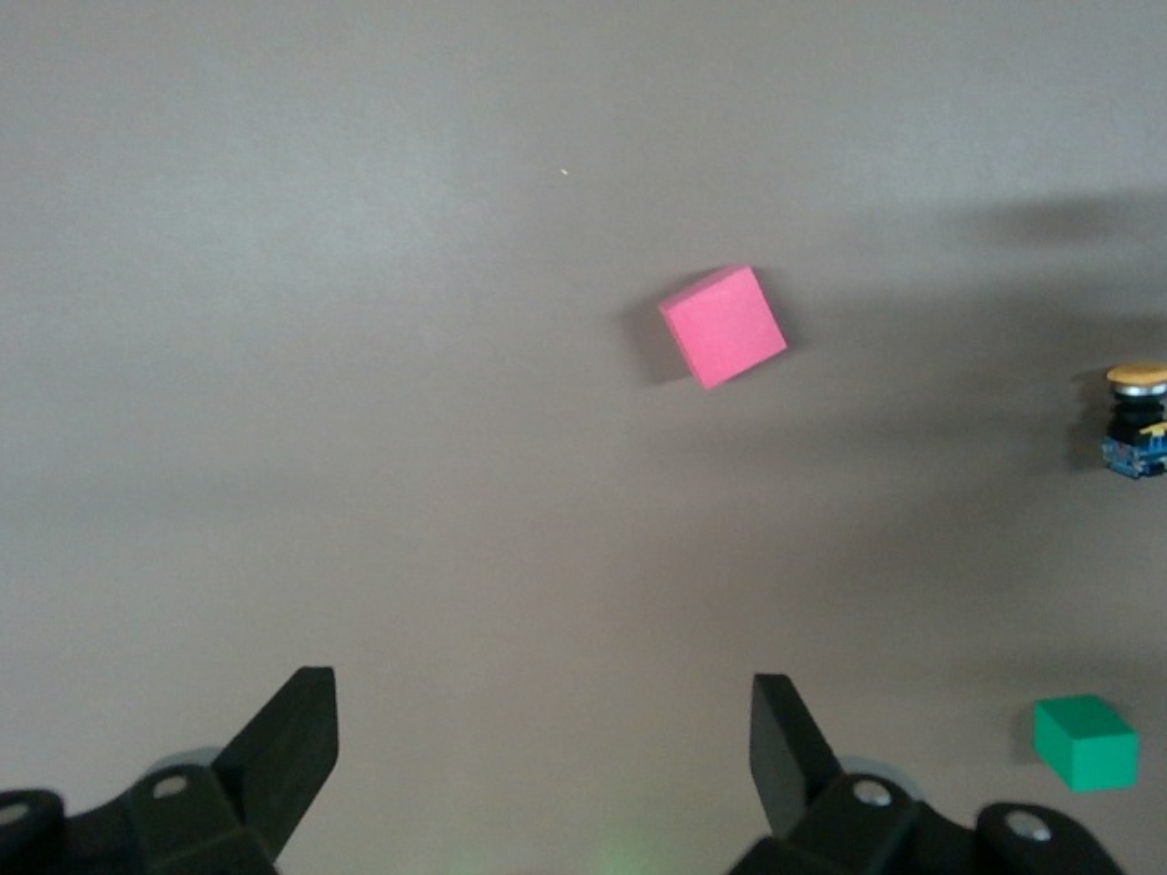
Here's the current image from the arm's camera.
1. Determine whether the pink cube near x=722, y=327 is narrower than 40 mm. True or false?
false
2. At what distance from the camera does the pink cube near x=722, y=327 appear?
456 mm
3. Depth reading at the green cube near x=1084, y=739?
547 mm
